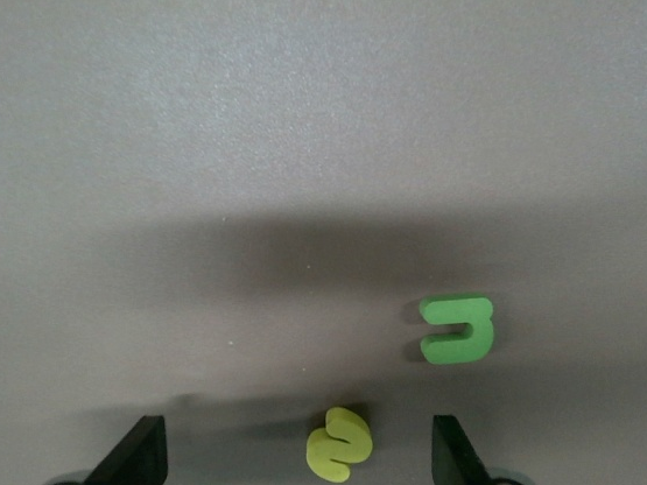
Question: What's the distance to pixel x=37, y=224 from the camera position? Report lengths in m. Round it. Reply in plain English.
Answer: In camera coordinates, pixel x=37, y=224 has a depth of 0.15 meters.

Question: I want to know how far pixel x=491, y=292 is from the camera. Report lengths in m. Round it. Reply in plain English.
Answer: Pixel x=491, y=292 sits 0.16 meters from the camera.

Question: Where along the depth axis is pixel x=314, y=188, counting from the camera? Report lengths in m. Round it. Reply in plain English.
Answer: The z-distance from the camera to pixel x=314, y=188 is 0.15 meters.

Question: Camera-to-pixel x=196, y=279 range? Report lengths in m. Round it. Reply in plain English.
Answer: The z-distance from the camera to pixel x=196, y=279 is 0.16 meters.

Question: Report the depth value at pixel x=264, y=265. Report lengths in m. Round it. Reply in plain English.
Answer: The depth of pixel x=264, y=265 is 0.16 meters.

